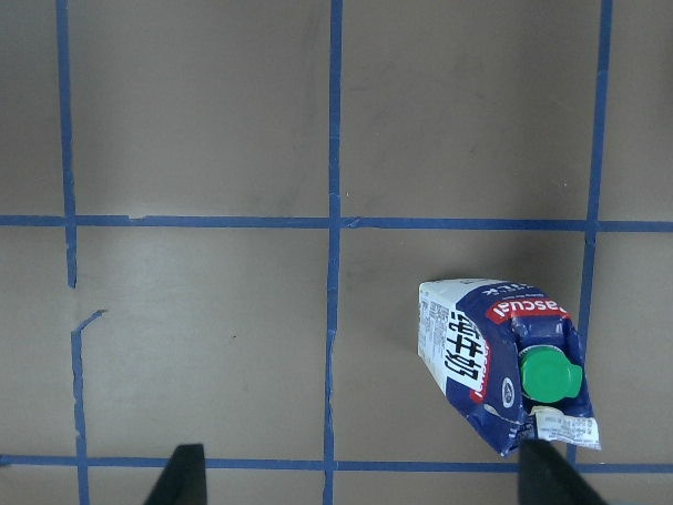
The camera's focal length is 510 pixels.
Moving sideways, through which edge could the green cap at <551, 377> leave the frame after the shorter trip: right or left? right
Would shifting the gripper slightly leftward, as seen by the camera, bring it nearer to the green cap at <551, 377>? no
